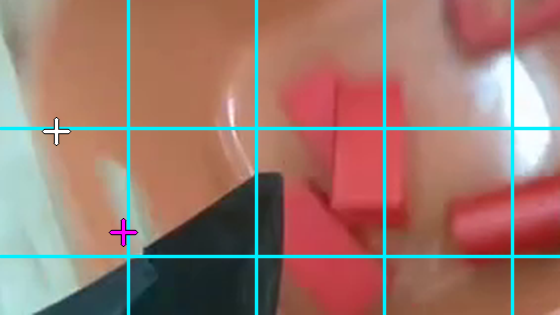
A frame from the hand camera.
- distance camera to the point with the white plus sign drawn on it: 21.3cm
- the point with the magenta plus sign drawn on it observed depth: 22.1cm
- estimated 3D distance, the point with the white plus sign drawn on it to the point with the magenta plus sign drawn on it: 3.9cm
